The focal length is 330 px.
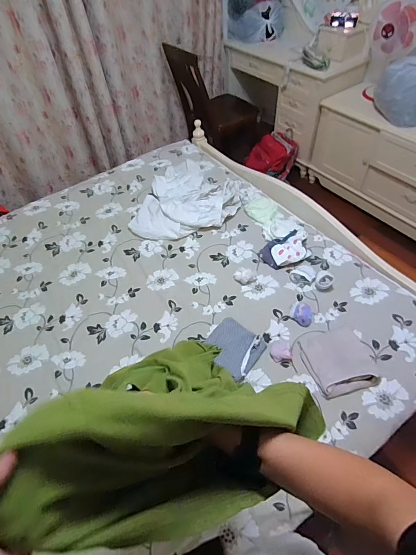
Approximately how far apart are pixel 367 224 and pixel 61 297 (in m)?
2.027

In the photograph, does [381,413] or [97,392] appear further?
[381,413]

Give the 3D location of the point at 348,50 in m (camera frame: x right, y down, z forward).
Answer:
(0.872, -1.418, 2.014)

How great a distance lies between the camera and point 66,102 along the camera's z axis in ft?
6.210

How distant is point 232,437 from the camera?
0.450m

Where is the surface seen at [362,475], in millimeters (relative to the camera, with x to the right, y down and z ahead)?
(171, 220, 398)

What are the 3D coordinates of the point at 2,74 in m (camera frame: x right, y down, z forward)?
(-1.088, -1.074, 1.638)

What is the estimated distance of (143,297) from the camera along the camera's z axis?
1.375m

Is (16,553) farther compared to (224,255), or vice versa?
(224,255)

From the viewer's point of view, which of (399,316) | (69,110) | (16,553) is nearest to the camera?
(16,553)

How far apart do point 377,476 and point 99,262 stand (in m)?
1.327

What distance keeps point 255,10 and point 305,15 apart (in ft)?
1.138

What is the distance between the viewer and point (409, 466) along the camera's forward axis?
57.45 inches

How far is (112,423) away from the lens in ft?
0.956

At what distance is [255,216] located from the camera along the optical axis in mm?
1569

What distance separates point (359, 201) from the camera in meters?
2.316

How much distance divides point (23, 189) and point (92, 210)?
77.9cm

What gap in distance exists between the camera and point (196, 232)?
155.7 cm

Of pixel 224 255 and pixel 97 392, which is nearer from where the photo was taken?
pixel 97 392

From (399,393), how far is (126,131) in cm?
216.3

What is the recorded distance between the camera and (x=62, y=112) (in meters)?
1.901

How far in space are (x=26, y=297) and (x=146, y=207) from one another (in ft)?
2.245

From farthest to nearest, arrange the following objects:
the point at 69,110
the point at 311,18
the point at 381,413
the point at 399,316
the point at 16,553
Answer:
the point at 311,18, the point at 69,110, the point at 399,316, the point at 381,413, the point at 16,553
